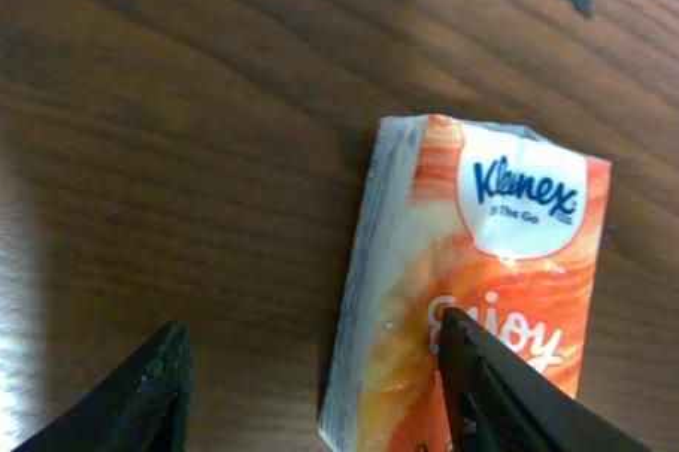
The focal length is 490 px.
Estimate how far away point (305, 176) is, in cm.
11.4
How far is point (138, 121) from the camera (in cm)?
10.2
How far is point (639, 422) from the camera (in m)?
0.15
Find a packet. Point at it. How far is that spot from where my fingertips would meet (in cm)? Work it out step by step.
Where the fingertips would meet: pixel (303, 359), depth ≈ 9.5 cm
Packet: pixel (485, 200), depth ≈ 9.8 cm
Forward = object depth - fingertip depth = 9.8 - 9.5 = 0.3 cm
Right of the fingertips ≈ 3.7 cm
Down from the fingertips ≈ -3.1 cm
Straight-line distance = sqrt(forward^2 + right^2 + down^2) = sqrt(0.3^2 + 3.7^2 + (-3.1)^2) = 4.8 cm
